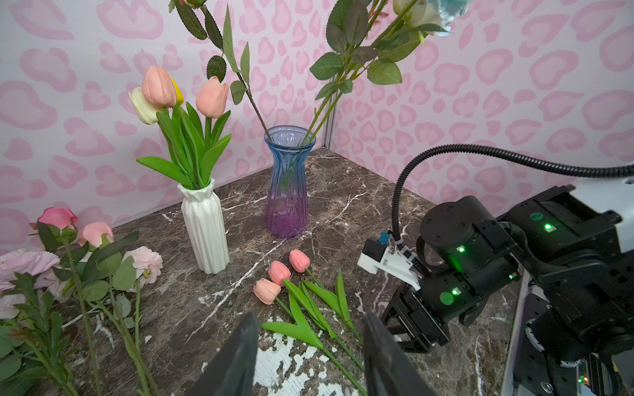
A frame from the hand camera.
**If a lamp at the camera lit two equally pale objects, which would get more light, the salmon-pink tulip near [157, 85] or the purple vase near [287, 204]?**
The salmon-pink tulip.

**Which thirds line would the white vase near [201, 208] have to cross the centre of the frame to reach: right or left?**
Right.

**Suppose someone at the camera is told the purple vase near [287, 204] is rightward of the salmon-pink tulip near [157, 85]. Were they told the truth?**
Yes.

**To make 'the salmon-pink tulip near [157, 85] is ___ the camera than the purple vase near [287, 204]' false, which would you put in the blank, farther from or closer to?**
Farther from.

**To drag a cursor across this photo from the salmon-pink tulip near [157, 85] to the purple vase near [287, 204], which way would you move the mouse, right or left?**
Right.

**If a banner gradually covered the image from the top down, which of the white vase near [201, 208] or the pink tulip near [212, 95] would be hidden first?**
The pink tulip.

